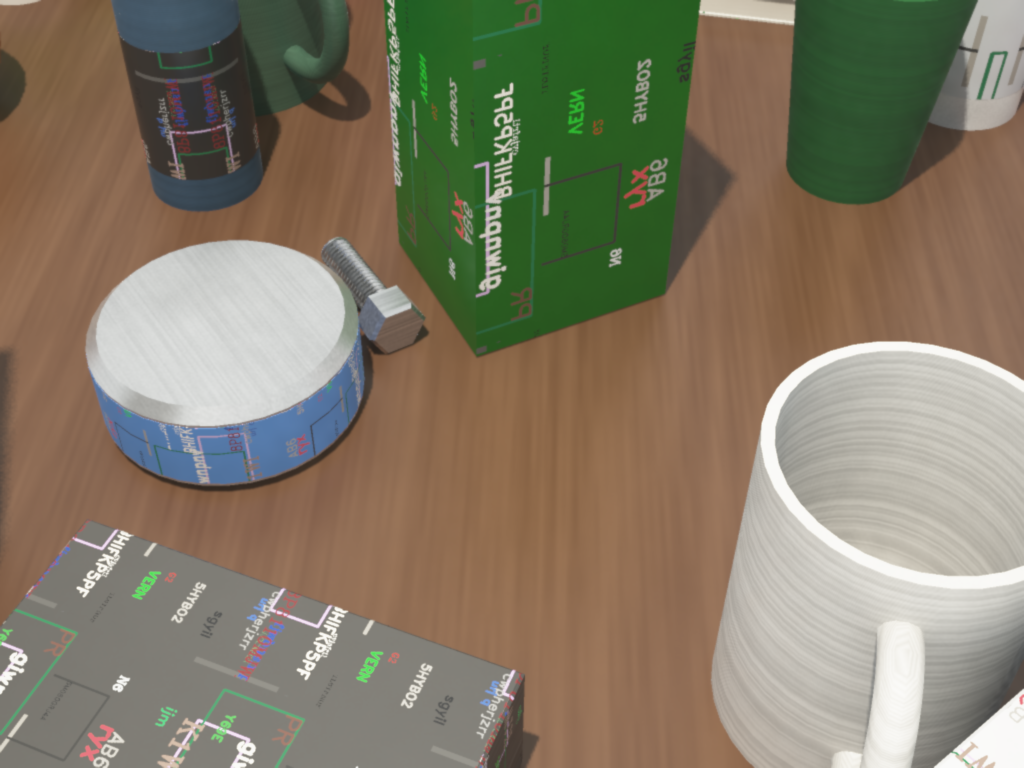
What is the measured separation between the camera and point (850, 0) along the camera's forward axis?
1.501 feet

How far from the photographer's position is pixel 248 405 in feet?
1.30

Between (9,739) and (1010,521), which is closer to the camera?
(9,739)

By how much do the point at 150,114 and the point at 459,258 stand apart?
13.5 centimetres

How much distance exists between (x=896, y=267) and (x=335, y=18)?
23.0 centimetres

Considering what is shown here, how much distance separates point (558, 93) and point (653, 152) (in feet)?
0.16

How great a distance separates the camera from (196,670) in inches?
12.69

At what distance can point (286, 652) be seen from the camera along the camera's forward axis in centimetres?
32.6

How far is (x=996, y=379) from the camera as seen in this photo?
0.32 meters

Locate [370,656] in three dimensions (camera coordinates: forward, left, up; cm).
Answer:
(32.6, 3.4, -6.6)

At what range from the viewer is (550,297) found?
1.502 feet

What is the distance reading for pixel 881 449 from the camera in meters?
0.35

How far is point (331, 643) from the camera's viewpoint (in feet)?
1.08

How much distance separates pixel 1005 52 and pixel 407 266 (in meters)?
0.25

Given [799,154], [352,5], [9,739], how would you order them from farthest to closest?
1. [352,5]
2. [799,154]
3. [9,739]

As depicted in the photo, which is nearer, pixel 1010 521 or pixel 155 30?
pixel 1010 521

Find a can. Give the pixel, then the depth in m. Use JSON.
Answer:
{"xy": [227, 362], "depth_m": 0.408}

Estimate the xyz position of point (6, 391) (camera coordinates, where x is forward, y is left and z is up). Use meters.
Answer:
(0.447, 0.168, -0.002)
